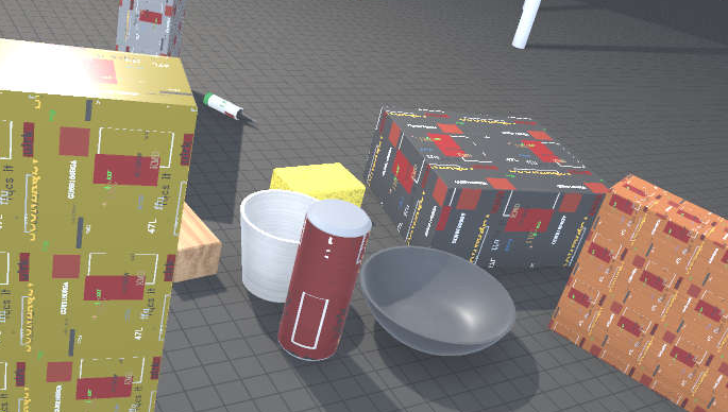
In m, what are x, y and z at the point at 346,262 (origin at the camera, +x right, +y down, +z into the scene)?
(-0.013, 0.045, 0.622)

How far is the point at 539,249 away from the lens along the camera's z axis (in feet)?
2.91

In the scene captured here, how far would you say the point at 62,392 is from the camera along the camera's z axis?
1.307ft

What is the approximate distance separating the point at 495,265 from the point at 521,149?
0.491 feet

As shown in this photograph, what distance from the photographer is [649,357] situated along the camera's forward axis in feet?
2.44

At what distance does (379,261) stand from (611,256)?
21.8 cm

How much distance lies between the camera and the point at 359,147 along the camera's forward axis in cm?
107.2

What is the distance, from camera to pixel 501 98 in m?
1.39

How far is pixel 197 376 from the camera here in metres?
0.62

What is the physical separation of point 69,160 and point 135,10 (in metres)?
0.57

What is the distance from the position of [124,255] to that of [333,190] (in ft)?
1.66

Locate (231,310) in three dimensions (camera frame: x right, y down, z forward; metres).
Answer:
(-0.118, 0.093, 0.706)

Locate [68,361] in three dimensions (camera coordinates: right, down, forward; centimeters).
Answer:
(-14.5, 7.6, 39.0)

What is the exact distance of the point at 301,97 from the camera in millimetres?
1175

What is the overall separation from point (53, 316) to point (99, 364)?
3.8cm

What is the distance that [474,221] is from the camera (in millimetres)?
831

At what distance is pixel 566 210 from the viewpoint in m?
0.87
